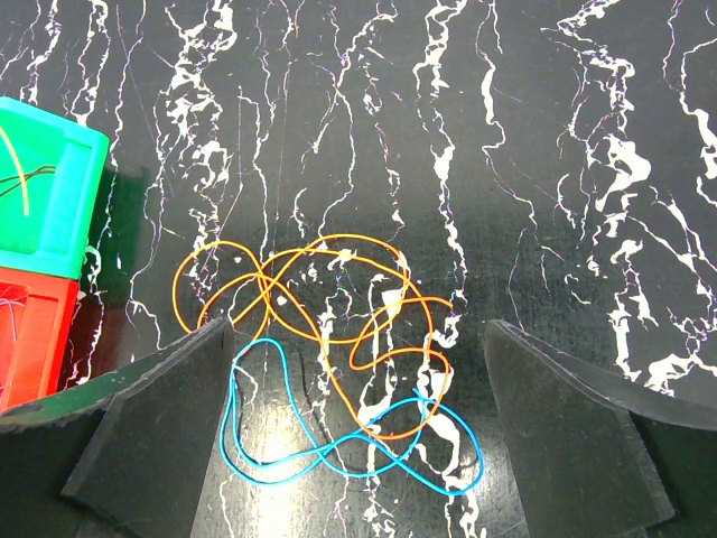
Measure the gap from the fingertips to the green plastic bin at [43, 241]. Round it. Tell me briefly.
Around 0.28 m, I'd say.
